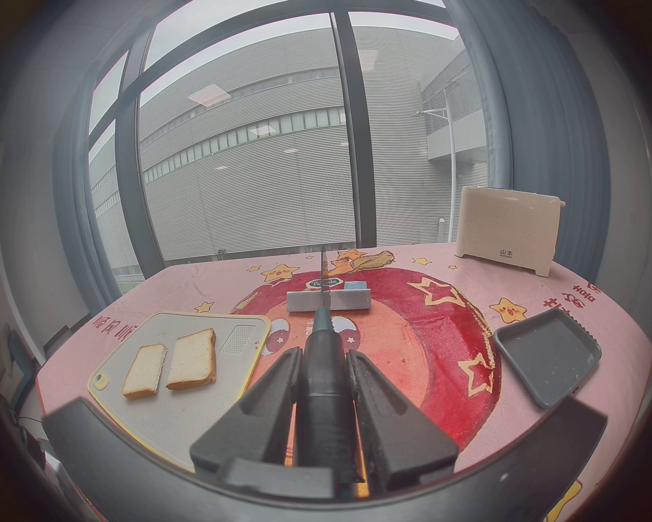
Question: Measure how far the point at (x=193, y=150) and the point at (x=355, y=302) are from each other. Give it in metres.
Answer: 1.235 metres.

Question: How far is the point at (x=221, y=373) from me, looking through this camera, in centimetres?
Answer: 14.9 centimetres.

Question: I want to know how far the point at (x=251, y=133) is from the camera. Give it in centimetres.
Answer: 76.0 centimetres.

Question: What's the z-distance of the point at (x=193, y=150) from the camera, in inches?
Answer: 31.2 inches.

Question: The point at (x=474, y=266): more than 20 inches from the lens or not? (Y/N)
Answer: N.

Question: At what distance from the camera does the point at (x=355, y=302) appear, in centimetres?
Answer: 23.1 centimetres.

